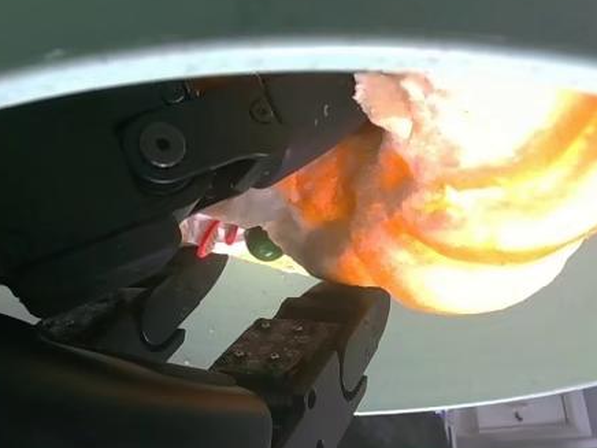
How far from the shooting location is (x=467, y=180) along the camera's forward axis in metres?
0.10

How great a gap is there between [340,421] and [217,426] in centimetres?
5.3

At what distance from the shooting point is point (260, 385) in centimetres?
9.7

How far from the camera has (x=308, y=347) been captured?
10.9 centimetres

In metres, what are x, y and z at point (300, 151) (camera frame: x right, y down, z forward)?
(0.000, -0.013, 0.094)

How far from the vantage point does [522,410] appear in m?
1.89

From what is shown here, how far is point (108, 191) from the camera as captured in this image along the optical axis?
0.07m

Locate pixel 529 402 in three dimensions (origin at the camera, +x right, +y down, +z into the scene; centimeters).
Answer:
(82.3, 63.6, 187.9)

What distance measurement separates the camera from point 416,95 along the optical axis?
3.60 inches

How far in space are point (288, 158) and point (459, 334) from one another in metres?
0.12

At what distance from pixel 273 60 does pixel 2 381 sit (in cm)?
4.2

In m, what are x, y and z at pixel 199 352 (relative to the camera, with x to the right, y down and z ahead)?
(-0.042, 0.055, 0.222)

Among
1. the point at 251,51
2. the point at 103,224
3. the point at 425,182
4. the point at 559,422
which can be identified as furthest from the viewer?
the point at 559,422

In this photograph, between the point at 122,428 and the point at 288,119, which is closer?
the point at 122,428

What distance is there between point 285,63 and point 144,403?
0.04 metres

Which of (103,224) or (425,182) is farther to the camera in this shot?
(425,182)

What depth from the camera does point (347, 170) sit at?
118 mm

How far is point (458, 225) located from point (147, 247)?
0.06m

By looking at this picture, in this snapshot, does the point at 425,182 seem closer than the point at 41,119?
No

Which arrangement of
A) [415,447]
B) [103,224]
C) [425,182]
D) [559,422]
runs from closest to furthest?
[103,224] → [425,182] → [415,447] → [559,422]

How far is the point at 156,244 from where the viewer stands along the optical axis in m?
0.07

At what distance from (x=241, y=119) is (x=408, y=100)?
0.098 ft

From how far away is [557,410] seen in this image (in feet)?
5.95
